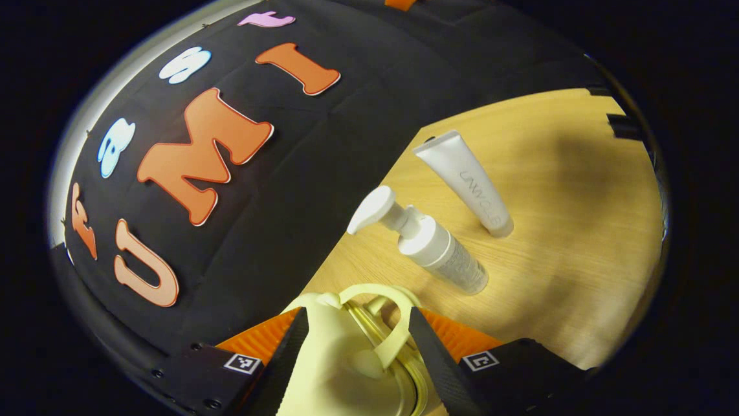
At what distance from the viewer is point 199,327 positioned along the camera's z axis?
42.6cm

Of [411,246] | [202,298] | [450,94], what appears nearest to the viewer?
[411,246]

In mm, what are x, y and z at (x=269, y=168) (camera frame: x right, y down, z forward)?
(-283, -134, 535)

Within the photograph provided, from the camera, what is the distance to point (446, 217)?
0.391 m

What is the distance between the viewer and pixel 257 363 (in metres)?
0.052

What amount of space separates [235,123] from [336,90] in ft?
1.161

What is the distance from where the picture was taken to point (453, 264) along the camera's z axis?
0.198 metres

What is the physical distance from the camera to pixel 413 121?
686mm

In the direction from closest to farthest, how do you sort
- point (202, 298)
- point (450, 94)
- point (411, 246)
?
point (411, 246) < point (202, 298) < point (450, 94)

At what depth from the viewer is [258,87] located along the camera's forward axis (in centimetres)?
47.5

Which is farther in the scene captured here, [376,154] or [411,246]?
[376,154]

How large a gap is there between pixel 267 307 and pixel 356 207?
0.505 metres

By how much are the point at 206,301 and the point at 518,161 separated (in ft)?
3.143

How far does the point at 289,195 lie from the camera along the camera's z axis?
0.575m

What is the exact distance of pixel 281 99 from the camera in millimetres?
518

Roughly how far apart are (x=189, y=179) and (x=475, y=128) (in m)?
0.826

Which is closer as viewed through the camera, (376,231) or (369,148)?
(376,231)

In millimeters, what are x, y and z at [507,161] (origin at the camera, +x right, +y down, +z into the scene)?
(283, -114, 348)

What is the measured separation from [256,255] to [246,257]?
3.2 centimetres

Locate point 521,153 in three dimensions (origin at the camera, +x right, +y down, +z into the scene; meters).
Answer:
(0.315, -0.135, 0.329)

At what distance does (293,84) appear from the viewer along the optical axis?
529 mm

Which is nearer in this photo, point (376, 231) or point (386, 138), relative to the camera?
point (376, 231)

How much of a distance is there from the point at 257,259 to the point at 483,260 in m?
0.588
